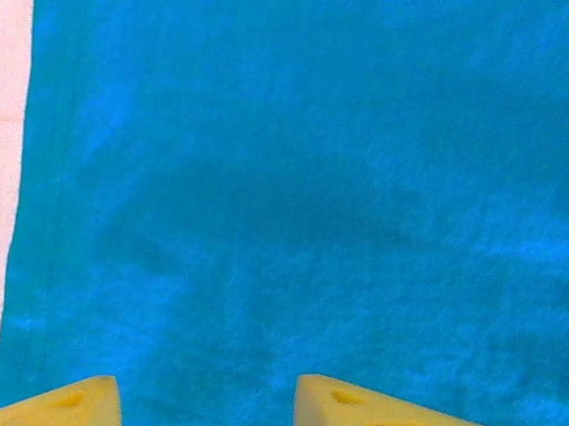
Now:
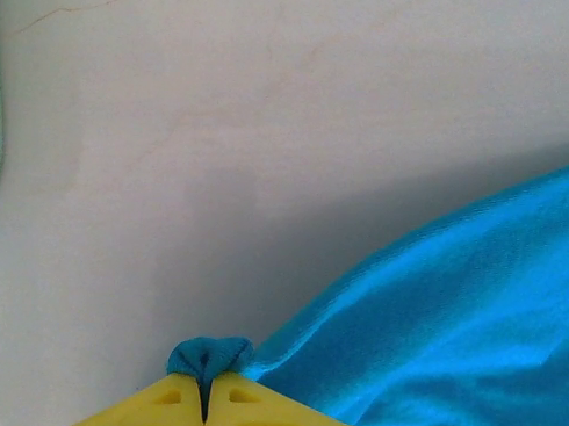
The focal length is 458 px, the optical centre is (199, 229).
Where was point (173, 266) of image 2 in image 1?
out of view
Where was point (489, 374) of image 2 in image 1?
out of view
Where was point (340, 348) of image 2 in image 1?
out of view
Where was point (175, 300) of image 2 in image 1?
out of view
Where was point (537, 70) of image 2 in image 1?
out of view
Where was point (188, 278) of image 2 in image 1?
out of view
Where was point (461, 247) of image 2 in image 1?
out of view
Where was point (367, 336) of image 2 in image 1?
out of view
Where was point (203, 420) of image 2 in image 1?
on the gripper
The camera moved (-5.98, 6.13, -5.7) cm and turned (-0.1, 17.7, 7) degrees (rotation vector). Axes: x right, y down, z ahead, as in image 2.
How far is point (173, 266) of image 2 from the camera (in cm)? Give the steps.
In image 1: out of view, so can't triangulate
Estimated depth ≈ 18.5 cm
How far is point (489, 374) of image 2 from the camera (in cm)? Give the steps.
In image 1: out of view, so can't triangulate
Estimated depth ≈ 17.7 cm
